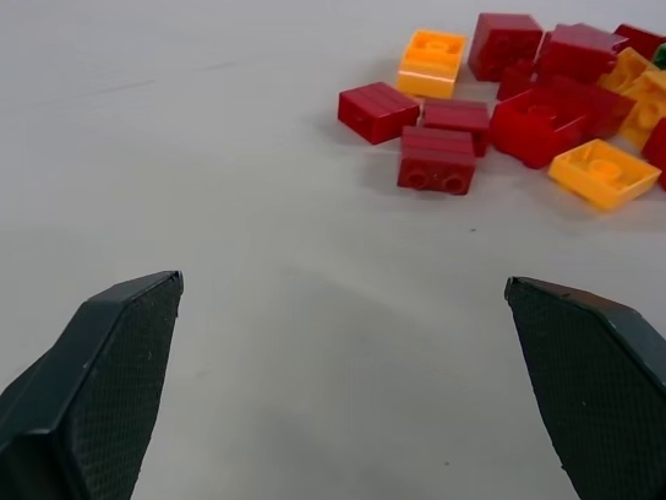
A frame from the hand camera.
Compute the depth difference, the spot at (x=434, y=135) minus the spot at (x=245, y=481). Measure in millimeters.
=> 102 millimetres
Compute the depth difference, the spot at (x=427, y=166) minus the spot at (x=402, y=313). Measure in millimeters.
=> 46 millimetres
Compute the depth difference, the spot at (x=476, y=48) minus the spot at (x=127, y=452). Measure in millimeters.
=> 232 millimetres
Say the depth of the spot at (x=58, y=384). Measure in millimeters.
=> 59 millimetres
